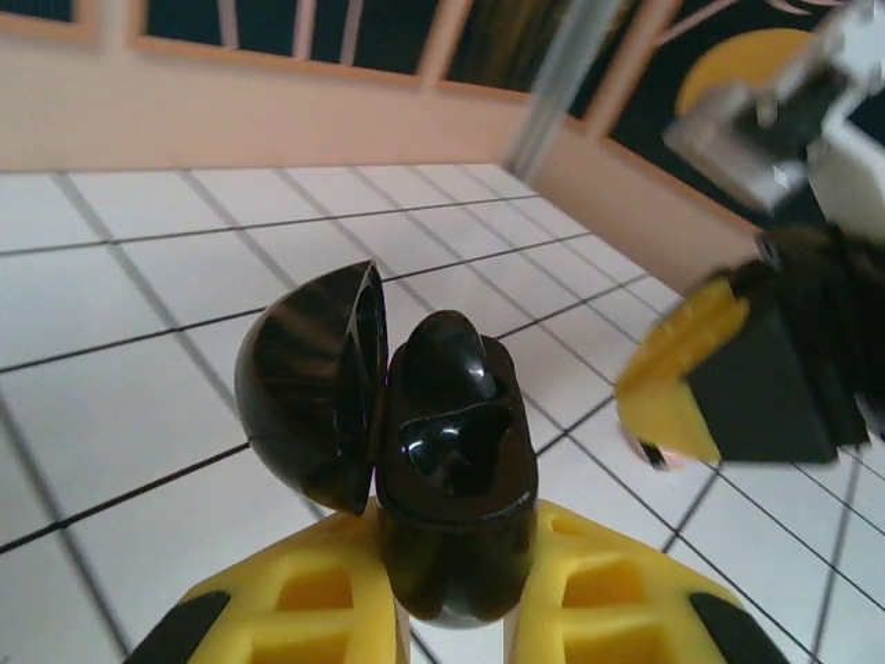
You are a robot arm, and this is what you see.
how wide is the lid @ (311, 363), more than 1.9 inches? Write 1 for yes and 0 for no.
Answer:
0
